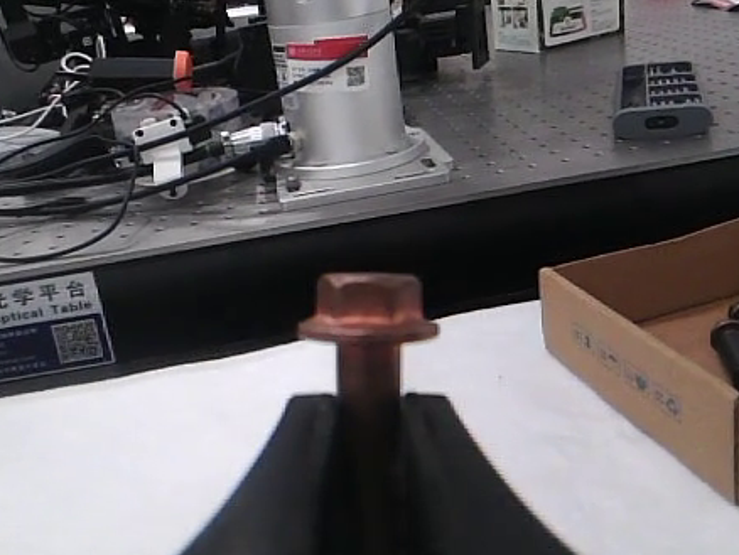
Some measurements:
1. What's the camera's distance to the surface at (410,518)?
4.0 inches
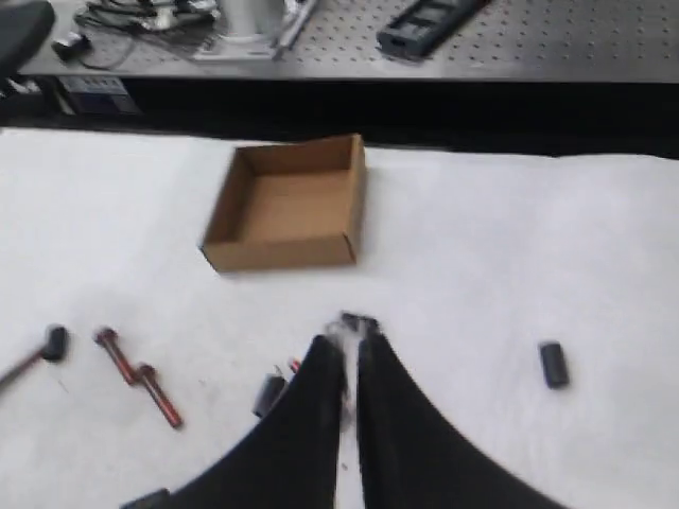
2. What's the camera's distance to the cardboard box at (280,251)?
19.6 inches
